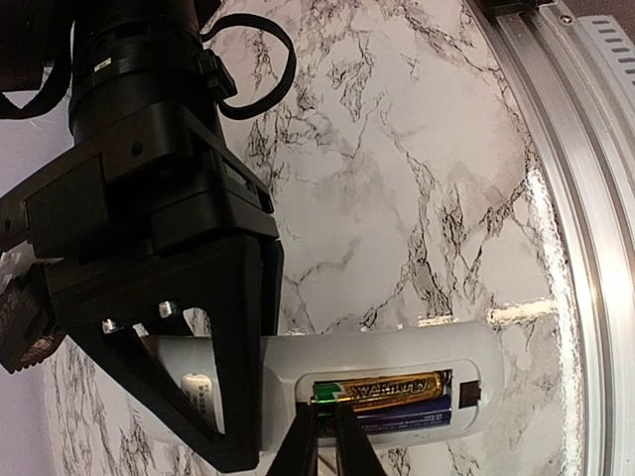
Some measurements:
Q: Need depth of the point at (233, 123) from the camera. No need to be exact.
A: About 0.30 meters
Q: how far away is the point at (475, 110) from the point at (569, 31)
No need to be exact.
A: About 0.12 meters
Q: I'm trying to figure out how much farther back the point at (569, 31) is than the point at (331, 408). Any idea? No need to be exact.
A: About 0.08 meters
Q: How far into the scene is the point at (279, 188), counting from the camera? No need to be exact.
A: About 0.26 meters
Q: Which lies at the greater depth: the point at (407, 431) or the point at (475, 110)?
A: The point at (475, 110)
